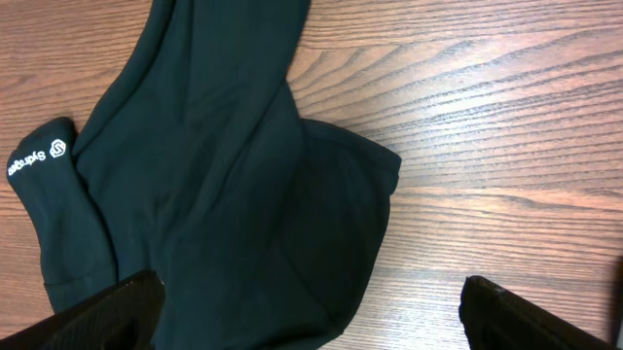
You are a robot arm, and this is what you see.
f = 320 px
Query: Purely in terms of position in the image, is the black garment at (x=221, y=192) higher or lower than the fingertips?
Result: The black garment at (x=221, y=192) is higher in the image.
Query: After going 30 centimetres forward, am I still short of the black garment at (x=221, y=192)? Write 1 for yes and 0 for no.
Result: 0
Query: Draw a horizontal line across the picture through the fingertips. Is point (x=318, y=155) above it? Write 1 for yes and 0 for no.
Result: 1.
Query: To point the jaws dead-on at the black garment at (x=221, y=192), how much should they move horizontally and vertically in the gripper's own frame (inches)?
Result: Go 3.2 inches left and 2.6 inches down.
